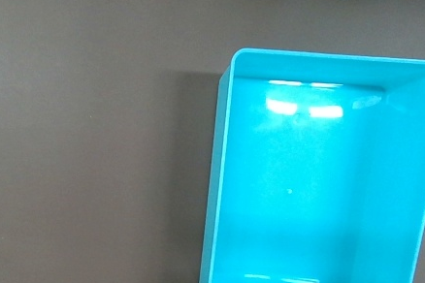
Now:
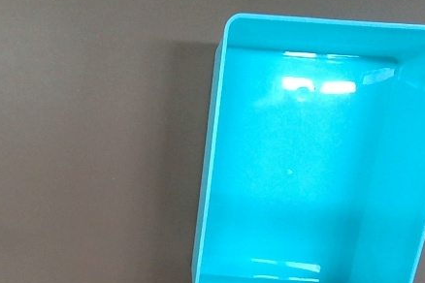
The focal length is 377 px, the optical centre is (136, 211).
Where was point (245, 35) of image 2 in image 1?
[248, 67]
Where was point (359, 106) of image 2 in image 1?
[351, 129]
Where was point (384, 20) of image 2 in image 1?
[371, 53]
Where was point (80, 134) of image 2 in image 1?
[92, 158]
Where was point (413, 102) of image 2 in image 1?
[401, 126]
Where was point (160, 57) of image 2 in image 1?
[168, 86]
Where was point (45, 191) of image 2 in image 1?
[58, 212]
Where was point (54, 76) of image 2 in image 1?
[68, 103]
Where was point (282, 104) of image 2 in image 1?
[281, 128]
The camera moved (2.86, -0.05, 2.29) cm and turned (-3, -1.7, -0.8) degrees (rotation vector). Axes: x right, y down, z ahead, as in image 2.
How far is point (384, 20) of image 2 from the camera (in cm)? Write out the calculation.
Match in image 1: (371, 53)
Lens distortion: small
With the camera's turn undone = (371, 53) rotated by (3, 1.7, 0.8) degrees = (395, 29)
Parallax in x = 395 − 384 = 11 px
Pixels from centre = 395 − 136 = 259 px
Depth = (focal length × move right − pixels from centre × move ahead) ÷ parallax = (377 × 2.86 − 259 × 2.29) ÷ 11 = (1078.22 − 593.11) ÷ 11 = 485.11 ÷ 11 = 44.1 cm
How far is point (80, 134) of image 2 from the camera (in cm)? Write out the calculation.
Match in image 1: (92, 158)
Lens distortion: small
With the camera's turn undone = (92, 158) rotated by (3, 1.7, 0.8) degrees = (104, 137)
Parallax in x = 104 − 80 = 24 px
Pixels from centre = 104 − 136 = -32 px
Depth = (focal length × move right − pixels from centre × move ahead) ÷ parallax = (377 × 2.86 − (-32) × 2.29) ÷ 24 = (1078.22 − (-73.28)) ÷ 24 = 1151.5 ÷ 24 = 48.0 cm
